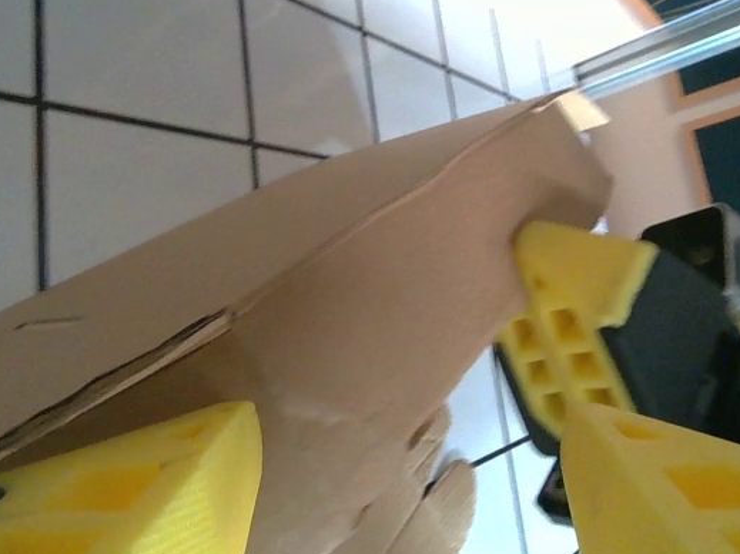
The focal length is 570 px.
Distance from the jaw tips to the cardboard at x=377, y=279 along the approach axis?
1.5 inches ahead.
